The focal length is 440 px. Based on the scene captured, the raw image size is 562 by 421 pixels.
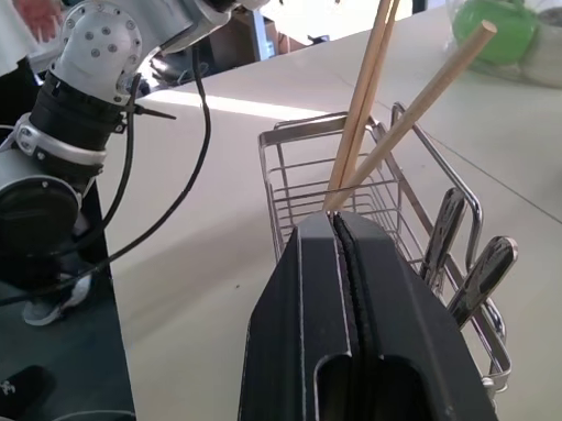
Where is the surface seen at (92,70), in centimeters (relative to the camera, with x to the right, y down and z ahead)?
(-12.4, -9.2, 27.6)

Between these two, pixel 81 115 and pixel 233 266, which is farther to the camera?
pixel 233 266

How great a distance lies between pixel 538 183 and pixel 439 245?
32.7cm

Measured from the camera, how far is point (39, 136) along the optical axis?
0.282 m

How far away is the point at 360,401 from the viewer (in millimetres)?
63

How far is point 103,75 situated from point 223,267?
0.208 metres

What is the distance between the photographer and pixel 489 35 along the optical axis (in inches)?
7.10

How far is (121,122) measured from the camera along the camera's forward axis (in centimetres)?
31.1

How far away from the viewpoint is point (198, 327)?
1.216ft

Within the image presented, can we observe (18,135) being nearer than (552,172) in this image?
Yes

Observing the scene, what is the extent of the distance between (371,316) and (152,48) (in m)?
0.282

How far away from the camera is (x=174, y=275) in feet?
1.367

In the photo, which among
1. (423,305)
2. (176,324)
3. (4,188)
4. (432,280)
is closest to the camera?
(423,305)

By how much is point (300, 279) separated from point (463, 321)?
13.8 centimetres

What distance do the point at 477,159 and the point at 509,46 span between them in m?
0.200

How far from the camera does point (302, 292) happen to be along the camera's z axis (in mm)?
66

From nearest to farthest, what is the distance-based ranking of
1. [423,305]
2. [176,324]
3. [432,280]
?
[423,305], [432,280], [176,324]

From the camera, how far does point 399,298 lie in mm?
66

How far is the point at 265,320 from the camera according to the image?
6.7 centimetres

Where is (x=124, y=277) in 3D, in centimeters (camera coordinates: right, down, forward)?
(-15.3, 6.6, 42.1)

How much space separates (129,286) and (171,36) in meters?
0.239

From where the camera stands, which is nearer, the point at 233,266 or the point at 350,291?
the point at 350,291

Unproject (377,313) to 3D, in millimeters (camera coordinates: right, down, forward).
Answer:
(14, 15, 63)
